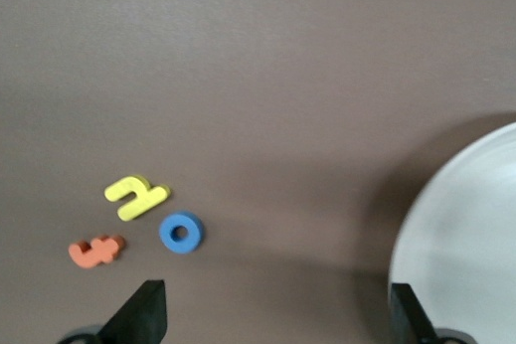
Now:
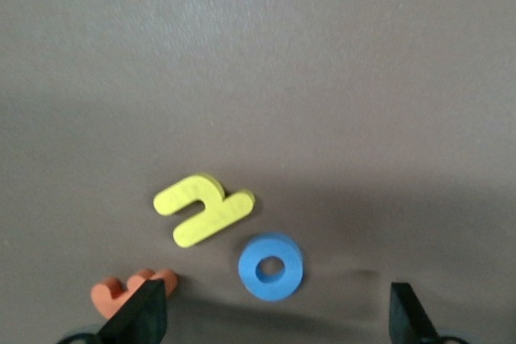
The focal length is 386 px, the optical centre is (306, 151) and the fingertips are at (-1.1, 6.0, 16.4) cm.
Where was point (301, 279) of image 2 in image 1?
[199, 240]
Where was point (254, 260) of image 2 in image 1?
[168, 228]
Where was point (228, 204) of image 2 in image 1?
[151, 194]
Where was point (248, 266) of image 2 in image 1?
[165, 232]
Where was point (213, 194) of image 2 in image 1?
[141, 188]
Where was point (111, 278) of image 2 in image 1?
[81, 240]
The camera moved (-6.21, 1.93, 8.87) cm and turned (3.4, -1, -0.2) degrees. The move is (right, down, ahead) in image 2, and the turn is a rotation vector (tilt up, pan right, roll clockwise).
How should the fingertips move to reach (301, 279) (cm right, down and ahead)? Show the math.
Match in image 1: (199, 240)
Lens distortion: small
With the camera's turn undone = (199, 240) rotated by (-3.4, 1, 0.2) degrees = (204, 264)
Disparity in x = 204 - 301 = -97 px
Pixels from centre = 204 - 306 = -102 px
Depth = (focal length * move right - pixels from centre * move ahead) / disparity = (386 * (-6.21) - (-102) * 8.87) / (-97) = (-2397.06 - (-904.74)) / (-97) = -1492.32 / (-97) = 15.4 cm
Right of the camera = (x - centre x) * depth / focal length = (301 - 306) * 15.4 / 386 = -0.2 cm
Down from the camera = (y - centre y) * depth / focal length = (279 - 151) * 15.4 / 386 = 5.1 cm
From the fingertips = (right, down, depth) - fingertips = (-0.2, 5.1, 15.4) - (-1.1, 6.0, 16.4) = (0.9, -0.9, -1.0) cm
Would the fingertips close on that exact spot? yes
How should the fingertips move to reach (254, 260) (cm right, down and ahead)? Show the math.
Match in image 1: (168, 228)
Lens distortion: small
With the camera's turn undone = (168, 228) rotated by (-3.4, 1, 0.2) degrees = (173, 251)
Disparity in x = 173 - 254 = -81 px
Pixels from centre = 173 - 306 = -133 px
Depth = (focal length * move right - pixels from centre * move ahead) / disparity = (386 * (-6.21) - (-133) * 8.87) / (-81) = (-2397.06 - (-1179.71)) / (-81) = -1217.35 / (-81) = 15.0 cm
Right of the camera = (x - centre x) * depth / focal length = (254 - 306) * 15.0 / 386 = -2.0 cm
Down from the camera = (y - centre y) * depth / focal length = (260 - 151) * 15.0 / 386 = 4.2 cm
From the fingertips = (right, down, depth) - fingertips = (-2.0, 4.2, 15.0) - (-1.1, 6.0, 16.4) = (-0.9, -1.8, -1.4) cm
Would the fingertips close on that exact spot? no
